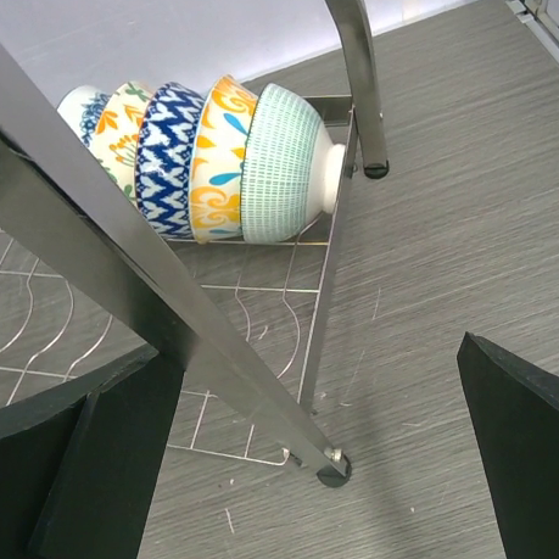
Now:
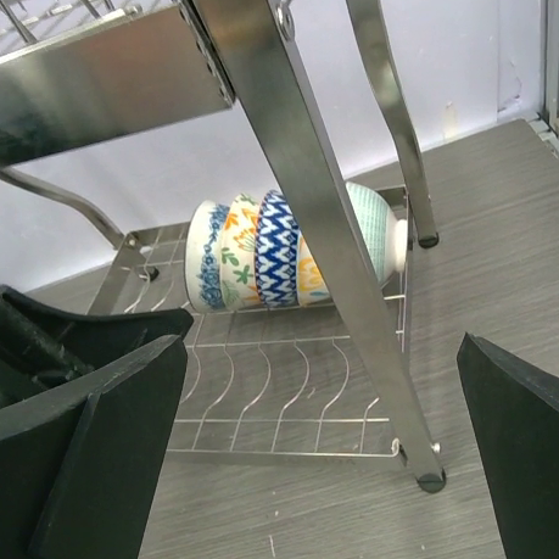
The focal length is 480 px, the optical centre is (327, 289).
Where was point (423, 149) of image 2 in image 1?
[377, 34]
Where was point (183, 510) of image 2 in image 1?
hidden
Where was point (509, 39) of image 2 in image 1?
out of view
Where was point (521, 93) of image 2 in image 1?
out of view
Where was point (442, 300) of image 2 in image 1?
[415, 215]
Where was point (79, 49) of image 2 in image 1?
out of view
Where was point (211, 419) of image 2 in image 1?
hidden
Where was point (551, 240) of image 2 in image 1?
[538, 143]
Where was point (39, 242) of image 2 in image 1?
out of view
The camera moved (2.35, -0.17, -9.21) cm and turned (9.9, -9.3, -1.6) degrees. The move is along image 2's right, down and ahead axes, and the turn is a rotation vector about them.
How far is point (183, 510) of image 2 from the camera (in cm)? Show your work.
Match in image 1: hidden, so can't triangulate
Depth by eye: about 43.0 cm
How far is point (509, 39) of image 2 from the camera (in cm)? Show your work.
Match in image 1: out of view, so can't triangulate
Depth by eye: about 57.3 cm
